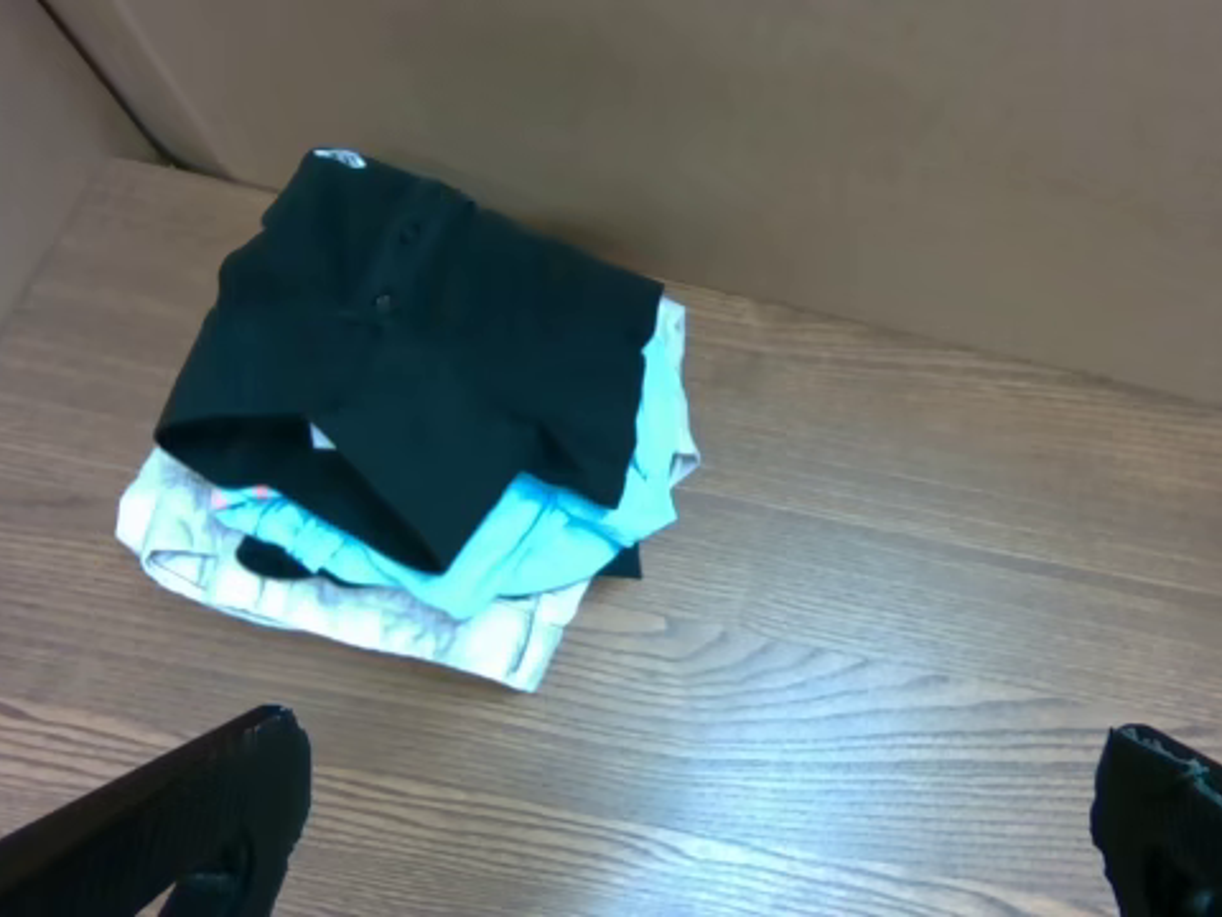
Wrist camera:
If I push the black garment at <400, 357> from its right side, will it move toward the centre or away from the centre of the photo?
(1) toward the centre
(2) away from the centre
2
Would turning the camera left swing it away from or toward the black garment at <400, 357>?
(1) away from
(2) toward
2
